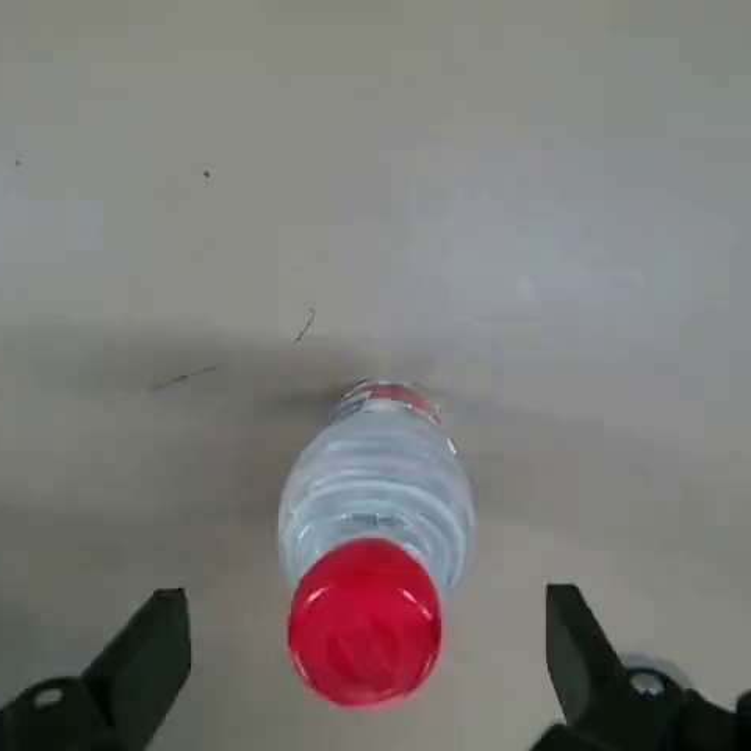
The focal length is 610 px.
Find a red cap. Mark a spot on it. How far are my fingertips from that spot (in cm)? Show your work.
Where the fingertips would meet: at (372, 590), depth ≈ 15.6 cm
Red cap: at (363, 617), depth ≈ 12.3 cm
Forward = object depth - fingertip depth = 12.3 - 15.6 = -3.3 cm
Right of the fingertips ≈ 0.0 cm
Down from the fingertips ≈ -0.6 cm
Straight-line distance = √(forward² + right² + down²) = √((-3.3)² + 0.0² + (-0.6)²) = 3.4 cm
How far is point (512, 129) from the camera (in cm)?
31.5
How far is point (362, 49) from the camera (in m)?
0.311
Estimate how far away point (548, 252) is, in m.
0.321
